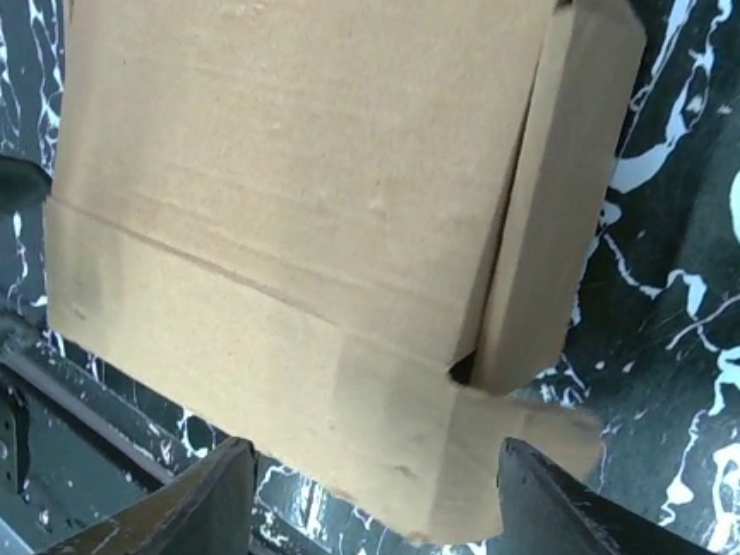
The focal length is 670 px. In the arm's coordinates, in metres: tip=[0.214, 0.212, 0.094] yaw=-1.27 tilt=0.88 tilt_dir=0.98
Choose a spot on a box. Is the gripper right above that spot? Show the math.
Box: pixel (336, 156)
Spot straight below the gripper: (429, 432)
Gap right in the image ≈ -0.029 m
Gap up in the image ≈ 0.066 m
Image right, in the arm's axes = (cos(yaw), sin(yaw)) = (cos(-1.27), sin(-1.27)) = (0.296, -0.955)
Image up, in the arm's axes = (-sin(yaw), cos(yaw)) = (0.955, 0.296)
Move = gap right · image right + gap up · image up = -0.029 · (0.296, -0.955) + 0.066 · (0.955, 0.296) = (0.054, 0.047) m
Target = tip + move = (0.214, 0.212) + (0.054, 0.047) = (0.268, 0.259) m
Length of the move = √(0.054² + 0.047²) = 0.072 m
Lined up (within 0.02 m)? 0.072 ≥ 0.02, so no
